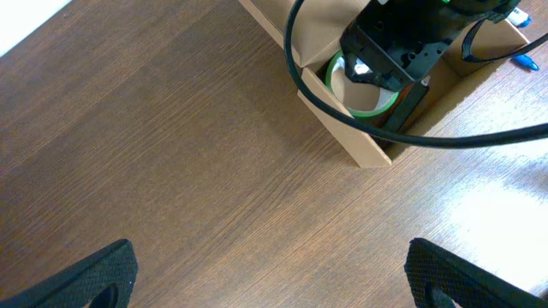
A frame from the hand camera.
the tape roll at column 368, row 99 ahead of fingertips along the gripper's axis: 30 centimeters
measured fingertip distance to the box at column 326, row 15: 27 centimeters
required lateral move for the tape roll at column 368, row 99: right
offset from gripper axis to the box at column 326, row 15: 5 centimeters right, 8 centimeters up
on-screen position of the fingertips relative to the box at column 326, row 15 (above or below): below
